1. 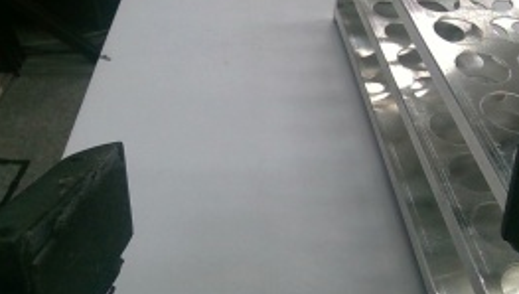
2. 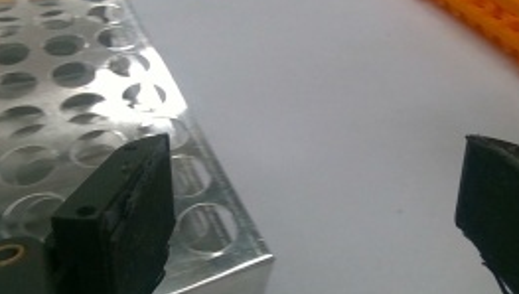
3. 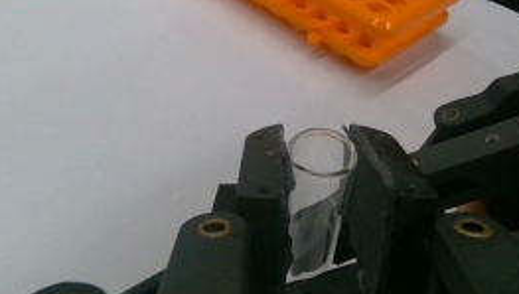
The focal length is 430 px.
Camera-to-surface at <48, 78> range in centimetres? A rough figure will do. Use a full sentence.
Looking through the camera, the surface at <48, 78> is about 29 centimeters away.

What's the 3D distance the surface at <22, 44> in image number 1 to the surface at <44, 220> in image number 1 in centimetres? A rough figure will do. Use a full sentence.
The distance from the surface at <22, 44> in image number 1 to the surface at <44, 220> in image number 1 is 150 centimeters.

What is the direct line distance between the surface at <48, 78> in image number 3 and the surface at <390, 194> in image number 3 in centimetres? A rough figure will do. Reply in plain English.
Straight-line distance, the surface at <48, 78> in image number 3 to the surface at <390, 194> in image number 3: 27 centimeters.

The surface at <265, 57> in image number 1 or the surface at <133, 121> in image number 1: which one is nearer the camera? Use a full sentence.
Between the surface at <265, 57> in image number 1 and the surface at <133, 121> in image number 1, the lens is nearest to the surface at <133, 121> in image number 1.

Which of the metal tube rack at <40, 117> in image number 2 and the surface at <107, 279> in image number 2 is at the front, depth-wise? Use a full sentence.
Of the metal tube rack at <40, 117> in image number 2 and the surface at <107, 279> in image number 2, the camera is closer to the surface at <107, 279> in image number 2.

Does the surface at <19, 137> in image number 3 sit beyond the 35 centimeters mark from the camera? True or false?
False

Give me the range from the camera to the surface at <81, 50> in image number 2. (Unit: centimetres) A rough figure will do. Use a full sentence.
The surface at <81, 50> in image number 2 sits 20 centimeters from the camera.

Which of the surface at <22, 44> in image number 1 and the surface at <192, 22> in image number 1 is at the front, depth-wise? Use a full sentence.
From the camera's viewpoint, the closer of the surface at <22, 44> in image number 1 and the surface at <192, 22> in image number 1 is the surface at <192, 22> in image number 1.

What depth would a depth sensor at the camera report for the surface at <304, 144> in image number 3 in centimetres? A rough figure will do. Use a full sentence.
From where the picture was taken, the surface at <304, 144> in image number 3 is about 10 centimeters away.

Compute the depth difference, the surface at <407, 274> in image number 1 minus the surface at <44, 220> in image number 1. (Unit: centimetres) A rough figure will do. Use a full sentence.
From the viewpoint, the surface at <407, 274> in image number 1 is farther than the surface at <44, 220> in image number 1 by approximately 11 centimeters.

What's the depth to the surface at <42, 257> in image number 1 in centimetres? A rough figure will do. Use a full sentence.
Along the camera's viewing axis, the surface at <42, 257> in image number 1 is 6 centimeters out.

